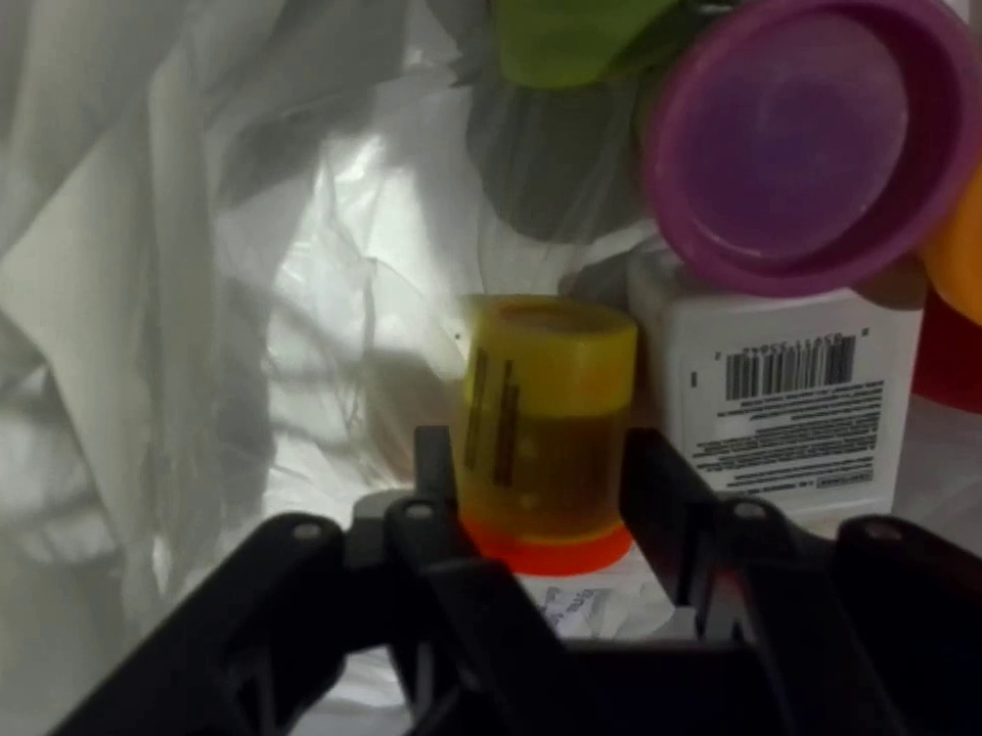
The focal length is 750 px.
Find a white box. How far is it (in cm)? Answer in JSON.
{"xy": [778, 424], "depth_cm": 17.0}
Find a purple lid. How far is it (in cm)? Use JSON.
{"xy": [809, 144], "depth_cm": 12.4}
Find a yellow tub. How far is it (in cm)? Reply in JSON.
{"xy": [548, 419], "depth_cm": 14.9}
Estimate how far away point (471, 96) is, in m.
0.165
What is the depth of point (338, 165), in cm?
17.2
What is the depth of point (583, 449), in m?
0.151
